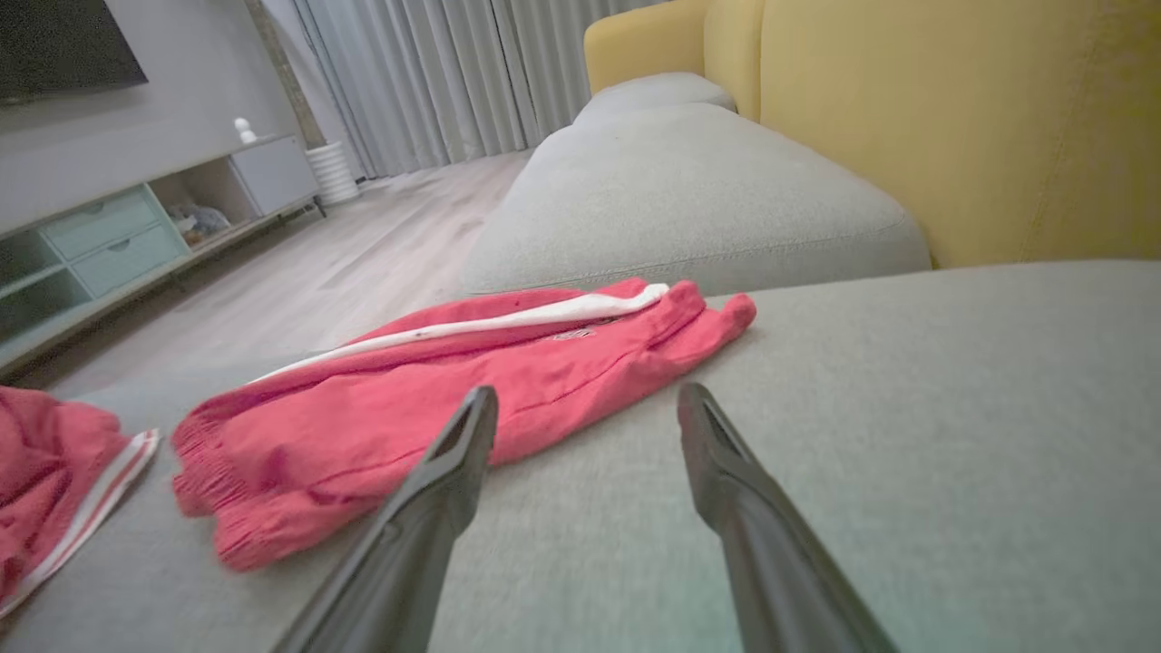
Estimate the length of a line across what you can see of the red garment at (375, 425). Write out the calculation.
Actual size ≈ 29.8 cm
Edge pixels: (180, 504), (700, 296)
Size in the image = sqrt((700 - 180)^2 + (504 - 296)^2) = 560 px
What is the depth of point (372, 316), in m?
1.365
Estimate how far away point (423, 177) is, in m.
3.187
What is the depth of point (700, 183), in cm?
57.0
